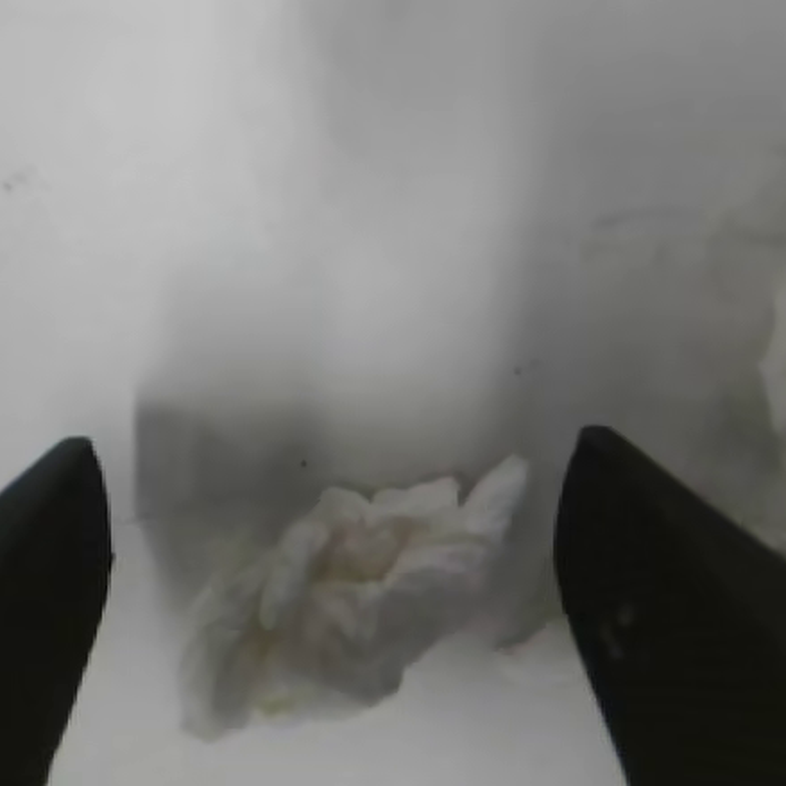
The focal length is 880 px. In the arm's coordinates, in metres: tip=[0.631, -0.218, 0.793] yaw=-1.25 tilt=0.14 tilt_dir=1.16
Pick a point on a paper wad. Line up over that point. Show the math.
Paper wad: pixel (350, 598)
Going straight down, the gripper lands at: (339, 484)
Offset right in the picture: about 0.002 m
Offset up in the picture: about -0.015 m
Picture right, in the arm's axes = (cos(yaw), sin(yaw)) = (cos(-1.25), sin(-1.25)) = (0.315, -0.949)
Picture up, in the arm's axes = (-sin(yaw), cos(yaw)) = (0.949, 0.315)
Move = offset right * picture right + offset up * picture up = 0.002 * (0.315, -0.949) + (-0.015) * (0.949, 0.315) = (-0.014, -0.007) m
New position = tip + move = (0.631, -0.218) + (-0.014, -0.007) = (0.617, -0.225) m
Distance to move = sqrt((-0.014)^2 + (-0.007)^2) = 0.016 m
Lined up to begin with (within 0.02 m)? 0.016 < 0.02, so yes
